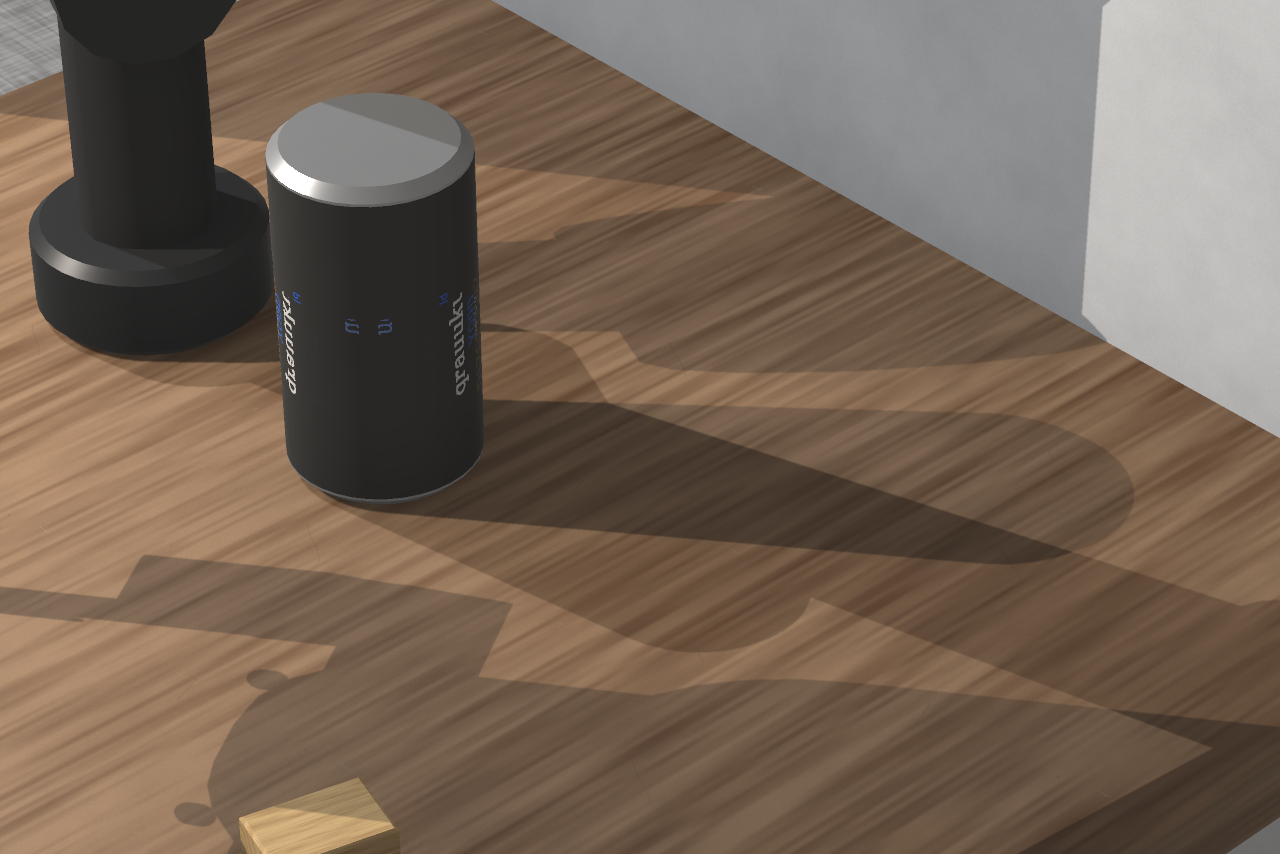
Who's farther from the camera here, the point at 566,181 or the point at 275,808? The point at 566,181.
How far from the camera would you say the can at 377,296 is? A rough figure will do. 1.14 m.
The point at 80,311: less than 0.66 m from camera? No.
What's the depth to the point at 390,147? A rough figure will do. 1.14 m.
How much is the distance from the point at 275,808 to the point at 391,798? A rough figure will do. 0.06 m.
